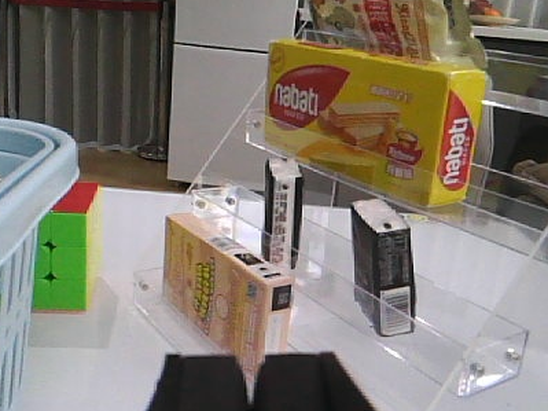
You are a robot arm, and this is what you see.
How much distance separates the camera from pixel (208,334)?
Answer:
52.5 cm
How much distance separates the camera from the similar black packet @ (282,213)?
Answer:
49.9 cm
How much distance separates the camera from the colour cube @ (65,245)?
Answer:
54.5 cm
How much distance separates the camera from the tan box @ (216,293)?
Answer:
51.0 cm
How much distance separates the camera from the tissue @ (381,263)?
Answer:
40.6 cm
